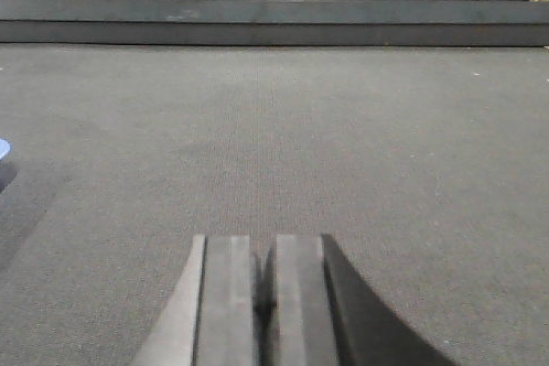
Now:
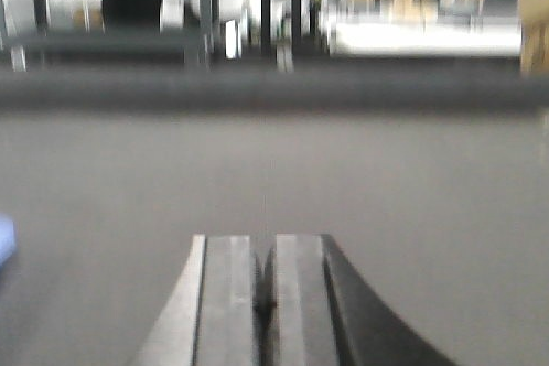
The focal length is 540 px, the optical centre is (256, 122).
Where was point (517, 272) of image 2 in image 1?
[522, 194]
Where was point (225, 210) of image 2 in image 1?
[225, 135]
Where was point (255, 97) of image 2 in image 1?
[255, 28]
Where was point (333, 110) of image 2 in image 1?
[336, 42]
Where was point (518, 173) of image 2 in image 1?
[525, 102]
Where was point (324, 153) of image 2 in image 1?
[326, 83]
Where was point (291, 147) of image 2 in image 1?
[292, 76]
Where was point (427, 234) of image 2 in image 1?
[430, 158]
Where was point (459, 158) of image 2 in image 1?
[464, 87]
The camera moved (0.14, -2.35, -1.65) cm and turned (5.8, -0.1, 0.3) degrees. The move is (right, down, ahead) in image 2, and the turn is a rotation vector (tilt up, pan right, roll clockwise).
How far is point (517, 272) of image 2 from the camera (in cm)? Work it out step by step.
In image 1: (522, 194)
Lens distortion: small
With the camera's turn undone = (522, 194) rotated by (-5.8, 0.1, -0.3) degrees = (529, 249)
Shift in y = 249 - 272 = -23 px
Pixels from centre = 249 - 122 = 127 px
Depth = (focal length · move down - pixels from centre · move ahead) / shift = (540 · (-2.35) - 127 · (-1.65)) / (-23) = (-1269 - (-209.55)) / (-23) = -1059.45 / (-23) = 46.1 cm
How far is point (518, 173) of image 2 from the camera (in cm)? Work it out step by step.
In image 1: (525, 102)
Lens distortion: small
With the camera's turn undone = (525, 102) rotated by (-5.8, 0.1, -0.3) degrees = (527, 155)
Shift in y = 155 - 173 = -18 px
Pixels from centre = 155 - 122 = 33 px
Depth = (focal length · move down - pixels from centre · move ahead) / shift = (540 · (-2.35) - 33 · (-1.65)) / (-18) = (-1269 - (-54.45)) / (-18) = -1214.55 / (-18) = 67.5 cm
